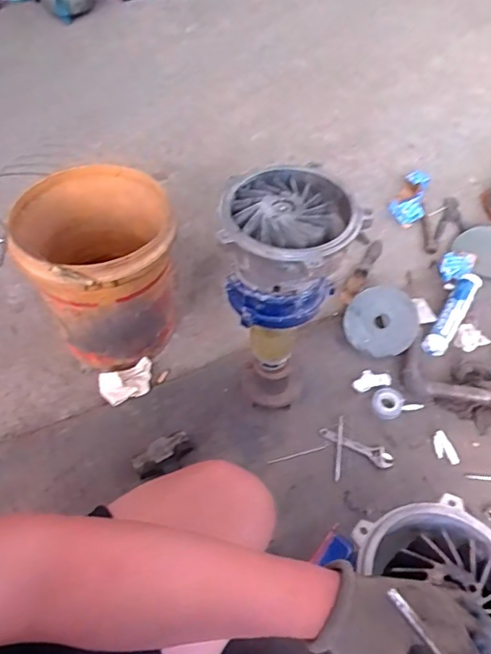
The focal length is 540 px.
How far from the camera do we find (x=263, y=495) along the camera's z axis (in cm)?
62.6

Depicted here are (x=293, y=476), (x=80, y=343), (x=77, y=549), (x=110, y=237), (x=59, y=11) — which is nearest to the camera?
(x=77, y=549)

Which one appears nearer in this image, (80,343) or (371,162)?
(80,343)

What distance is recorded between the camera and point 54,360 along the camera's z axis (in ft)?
3.99

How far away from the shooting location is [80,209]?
114.1 cm

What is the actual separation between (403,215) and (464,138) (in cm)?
48.5

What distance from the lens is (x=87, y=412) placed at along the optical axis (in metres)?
1.14

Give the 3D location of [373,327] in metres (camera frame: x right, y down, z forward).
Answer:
(0.289, 0.002, 1.212)

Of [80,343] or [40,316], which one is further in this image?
[40,316]

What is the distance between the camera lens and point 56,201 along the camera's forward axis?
3.644 feet

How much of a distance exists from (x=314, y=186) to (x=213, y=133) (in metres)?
0.99

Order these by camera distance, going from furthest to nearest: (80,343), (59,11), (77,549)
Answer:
1. (59,11)
2. (80,343)
3. (77,549)

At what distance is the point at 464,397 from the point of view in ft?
3.62

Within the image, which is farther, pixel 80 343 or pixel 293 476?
pixel 80 343

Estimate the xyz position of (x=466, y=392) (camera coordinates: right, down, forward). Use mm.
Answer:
(454, 134, 1102)

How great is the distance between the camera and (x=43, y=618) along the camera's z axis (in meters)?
0.40

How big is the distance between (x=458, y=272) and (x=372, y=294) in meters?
0.27

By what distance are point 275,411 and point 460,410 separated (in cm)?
38.2

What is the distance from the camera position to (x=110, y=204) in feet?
3.73

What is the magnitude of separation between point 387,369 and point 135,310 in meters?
0.55

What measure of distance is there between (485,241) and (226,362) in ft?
2.56

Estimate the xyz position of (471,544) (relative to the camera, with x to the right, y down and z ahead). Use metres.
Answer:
(0.221, 0.213, 0.524)

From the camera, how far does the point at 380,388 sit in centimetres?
113.9
